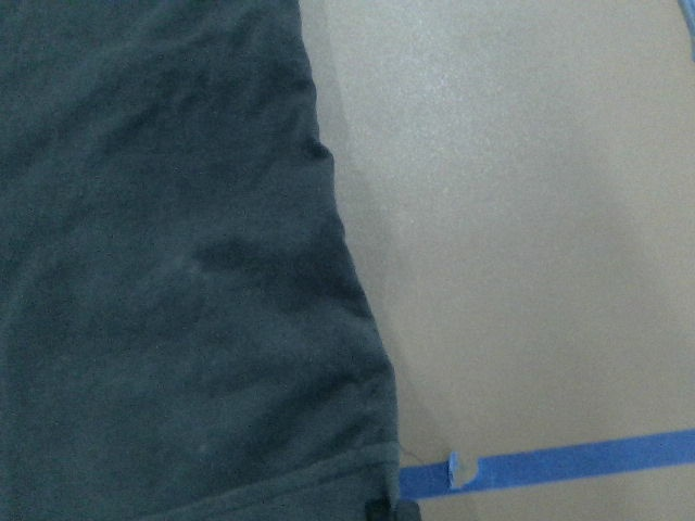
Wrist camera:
Which lies at the greater depth: the point at column 321, row 81 or the point at column 632, row 239? Answer: The point at column 321, row 81 is the more distant one.
How far off is the point at column 656, row 325 from whoever took this picture? I need it in cm. Answer: It's roughly 17.0 cm from the lens.
Give the depth of the point at column 540, row 176 relative to the camera. I need it in cm. Answer: About 18.9 cm from the camera.
Is the separation between the point at column 244, row 128 and the camera under 10 cm? Answer: No.
Are the camera and the point at column 257, row 164 separated by more than 40 cm? Answer: No.
Work out how far the point at column 477, row 243 is from the camera's viewpoint. I need it in cm. Answer: That's 18.3 cm.
